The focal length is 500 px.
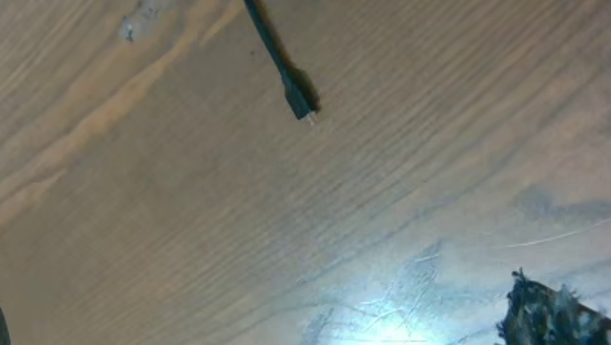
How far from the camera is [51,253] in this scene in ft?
1.199

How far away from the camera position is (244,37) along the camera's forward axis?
31.1cm

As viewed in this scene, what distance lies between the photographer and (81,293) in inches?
14.26

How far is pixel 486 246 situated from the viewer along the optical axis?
0.957 feet

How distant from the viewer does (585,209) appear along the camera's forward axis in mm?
278

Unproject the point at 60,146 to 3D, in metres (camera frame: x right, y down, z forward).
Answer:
(-0.185, -0.020, 0.354)

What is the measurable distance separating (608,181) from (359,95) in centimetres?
13.5

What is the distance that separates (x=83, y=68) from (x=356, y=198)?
214 millimetres

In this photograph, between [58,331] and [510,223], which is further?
[58,331]

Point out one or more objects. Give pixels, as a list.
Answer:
- thin black looped cables [270,42]

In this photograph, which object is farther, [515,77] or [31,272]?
[31,272]

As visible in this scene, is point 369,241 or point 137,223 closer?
point 369,241

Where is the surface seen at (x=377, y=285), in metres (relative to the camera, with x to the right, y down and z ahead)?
(0.042, 0.068, 0.308)

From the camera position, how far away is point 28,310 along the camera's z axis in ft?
1.236

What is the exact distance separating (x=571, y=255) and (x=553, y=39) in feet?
0.373

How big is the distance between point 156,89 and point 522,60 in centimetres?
22.2

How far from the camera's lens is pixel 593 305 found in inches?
11.11

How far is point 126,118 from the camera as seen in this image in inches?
13.29
